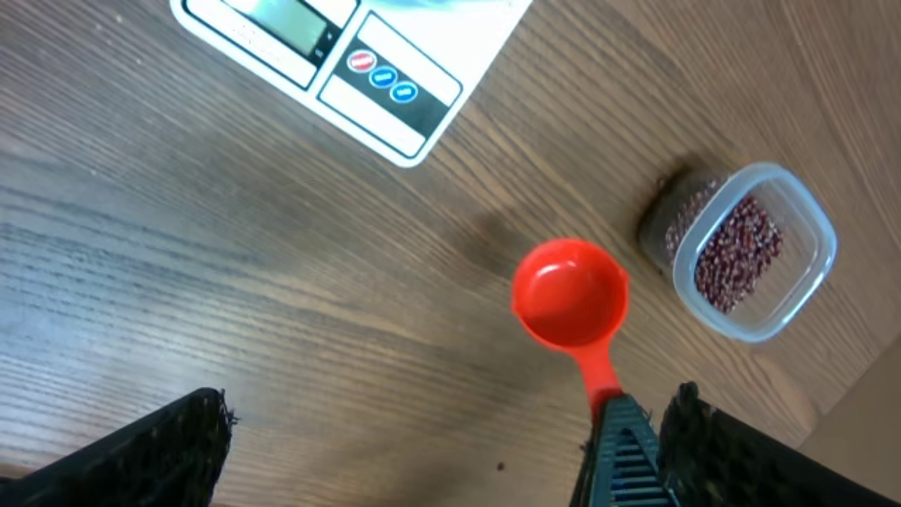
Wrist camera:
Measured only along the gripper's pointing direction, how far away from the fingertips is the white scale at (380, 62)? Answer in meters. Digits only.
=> 0.204
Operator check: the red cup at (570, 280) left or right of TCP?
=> right
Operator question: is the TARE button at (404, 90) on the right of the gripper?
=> No.
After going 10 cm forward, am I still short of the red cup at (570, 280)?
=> Yes.
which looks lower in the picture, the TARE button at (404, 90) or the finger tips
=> The finger tips.
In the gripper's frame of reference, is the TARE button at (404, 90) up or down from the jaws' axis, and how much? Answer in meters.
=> up: 0.041
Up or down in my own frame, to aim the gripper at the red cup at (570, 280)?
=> down
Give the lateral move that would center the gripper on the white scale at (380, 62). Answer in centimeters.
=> left: 3.9
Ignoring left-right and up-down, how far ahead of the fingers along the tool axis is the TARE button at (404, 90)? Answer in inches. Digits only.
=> 8.2
